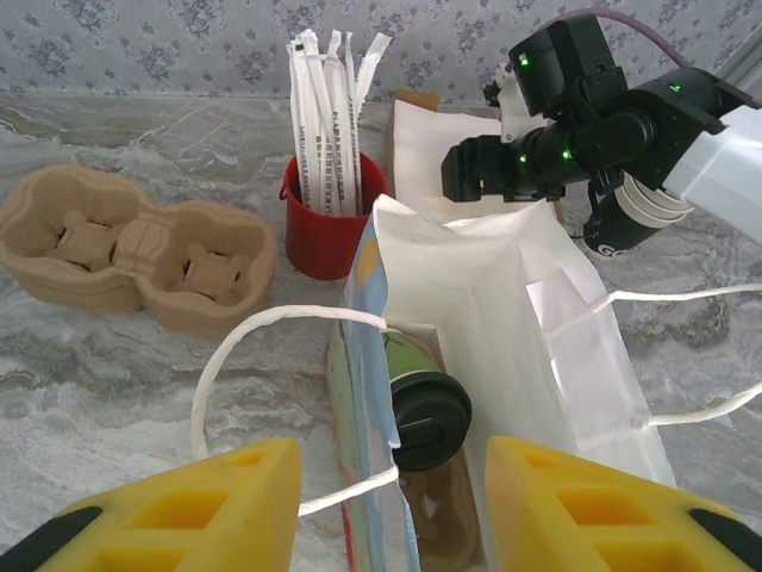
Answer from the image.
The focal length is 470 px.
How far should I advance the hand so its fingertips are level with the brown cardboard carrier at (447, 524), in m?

About 0.213 m.

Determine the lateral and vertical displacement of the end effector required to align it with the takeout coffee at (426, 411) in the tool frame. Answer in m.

0.026 m to the right and 0.161 m down.

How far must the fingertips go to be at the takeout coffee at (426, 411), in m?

About 0.261 m.

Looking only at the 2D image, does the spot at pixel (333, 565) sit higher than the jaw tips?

No.

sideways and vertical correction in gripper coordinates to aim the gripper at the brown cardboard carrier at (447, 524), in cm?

5.0 cm to the right and 29.6 cm down.

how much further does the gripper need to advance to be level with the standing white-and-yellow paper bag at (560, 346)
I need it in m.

About 0.170 m.

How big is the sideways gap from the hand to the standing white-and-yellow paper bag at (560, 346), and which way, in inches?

4.0 in to the right.

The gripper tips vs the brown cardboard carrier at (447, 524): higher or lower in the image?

Higher.

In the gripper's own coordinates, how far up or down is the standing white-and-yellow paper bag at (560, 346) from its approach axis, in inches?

3.2 in down.

